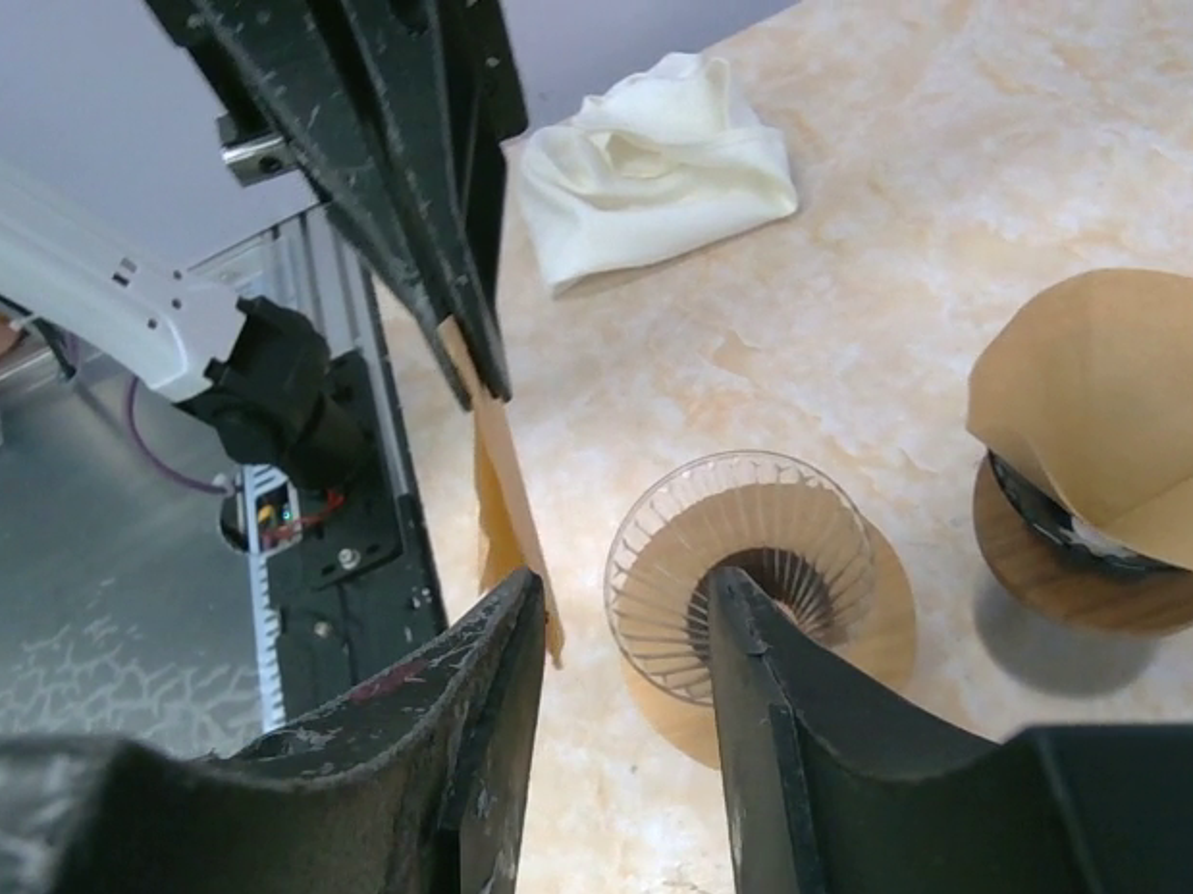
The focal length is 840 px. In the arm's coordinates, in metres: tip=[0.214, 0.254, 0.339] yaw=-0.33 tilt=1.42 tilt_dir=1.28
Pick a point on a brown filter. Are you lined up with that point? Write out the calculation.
Brown filter: at (1170, 409)
Where the gripper would land, going straight down: (803, 832)
Offset right in the image ~ 0.155 m
Offset up in the image ~ 0.106 m
Image right, in the arm's axes = (cos(yaw), sin(yaw)) = (cos(-0.33), sin(-0.33)) = (0.946, -0.324)
Image up, in the arm's axes = (-sin(yaw), cos(yaw)) = (0.324, 0.946)
Move = offset right * image right + offset up * image up = 0.155 * (0.946, -0.324) + 0.106 * (0.324, 0.946) = (0.181, 0.050) m
New position = tip + move = (0.214, 0.254) + (0.181, 0.050) = (0.395, 0.304) m
Length of the move = sqrt(0.181**2 + 0.050**2) = 0.188 m
Lined up (within 0.02 m)? 0.188 >= 0.02, so no
